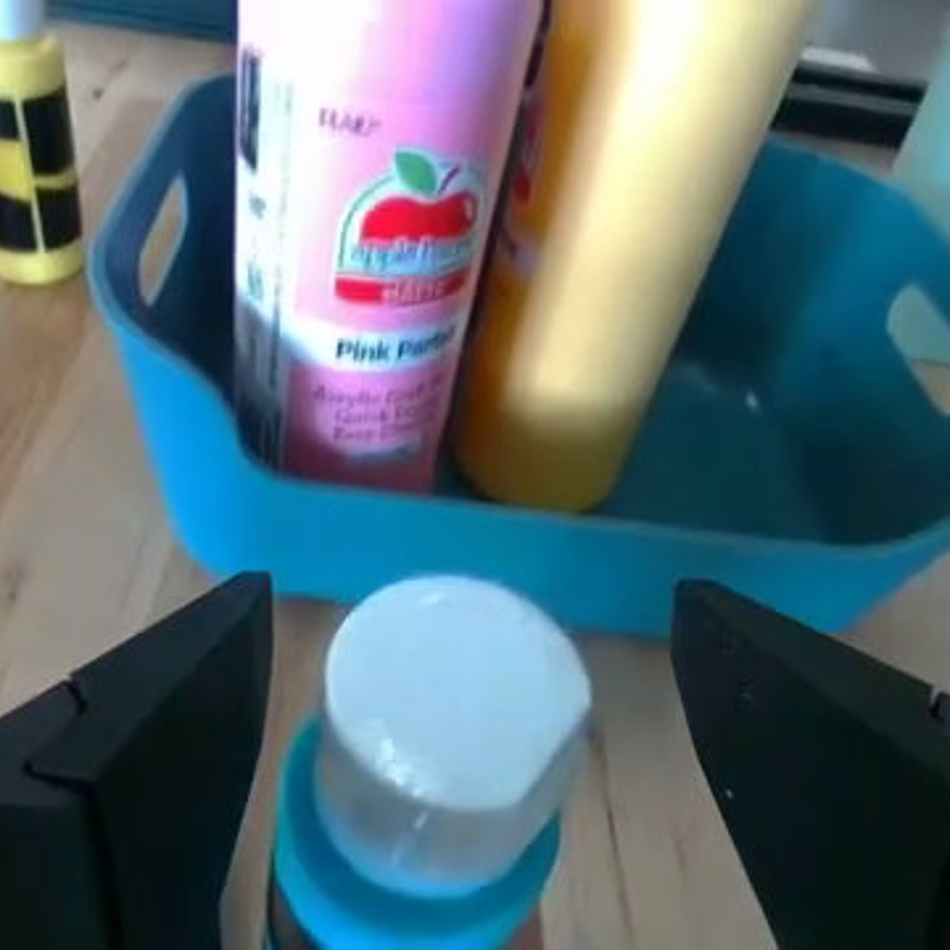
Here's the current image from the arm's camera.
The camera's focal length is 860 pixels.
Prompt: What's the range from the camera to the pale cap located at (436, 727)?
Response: Around 7.8 centimetres.

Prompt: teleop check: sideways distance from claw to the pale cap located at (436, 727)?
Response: 0.7 centimetres to the left.

